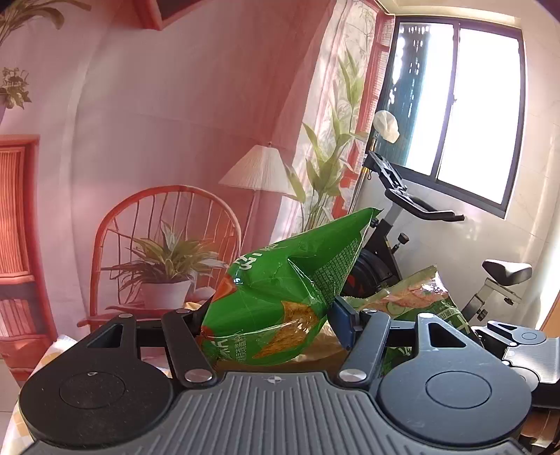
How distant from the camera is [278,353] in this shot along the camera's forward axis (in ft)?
0.381

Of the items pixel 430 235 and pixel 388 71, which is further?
pixel 388 71

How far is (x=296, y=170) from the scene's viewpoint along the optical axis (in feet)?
2.547

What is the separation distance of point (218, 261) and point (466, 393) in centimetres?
70.5

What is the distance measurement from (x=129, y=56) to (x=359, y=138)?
822 millimetres

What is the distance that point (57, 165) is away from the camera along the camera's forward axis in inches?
13.89

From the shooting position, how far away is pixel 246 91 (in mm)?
562

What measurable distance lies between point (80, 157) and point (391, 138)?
1591 millimetres

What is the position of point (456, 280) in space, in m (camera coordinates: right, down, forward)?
(0.941, 0.227, 1.112)

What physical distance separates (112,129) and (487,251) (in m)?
1.516

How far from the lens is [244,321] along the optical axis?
0.356 feet

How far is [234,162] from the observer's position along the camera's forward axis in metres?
0.625

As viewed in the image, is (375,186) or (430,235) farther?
(375,186)

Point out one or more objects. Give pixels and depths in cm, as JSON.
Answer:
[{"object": "green chip bag", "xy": [280, 298], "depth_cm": 11.7}]

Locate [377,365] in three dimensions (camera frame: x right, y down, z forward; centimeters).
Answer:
(2.9, 3.7, 6.5)

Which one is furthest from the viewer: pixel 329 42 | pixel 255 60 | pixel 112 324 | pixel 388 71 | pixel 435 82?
pixel 388 71

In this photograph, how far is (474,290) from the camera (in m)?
1.022

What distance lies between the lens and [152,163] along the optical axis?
0.494 metres
